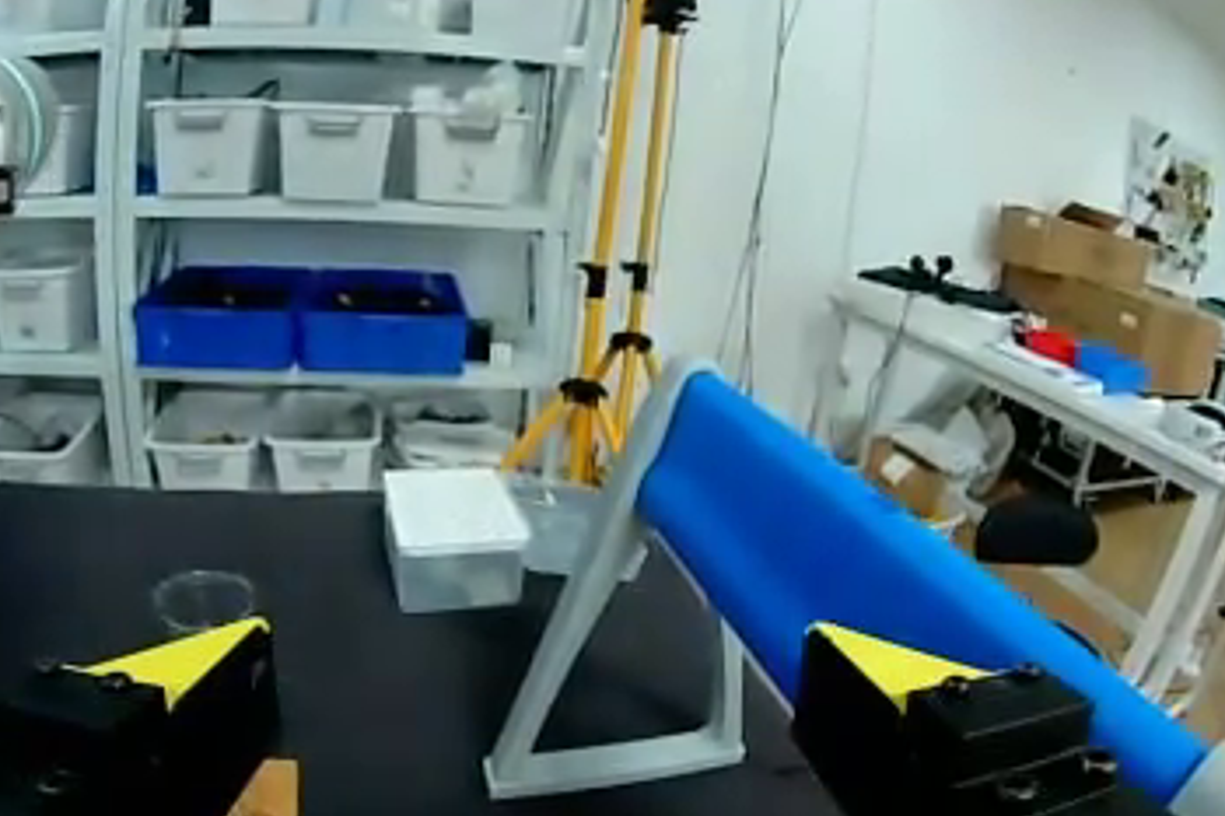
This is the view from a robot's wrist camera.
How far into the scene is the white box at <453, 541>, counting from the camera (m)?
0.555 meters
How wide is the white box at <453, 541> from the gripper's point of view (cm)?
11.3 centimeters
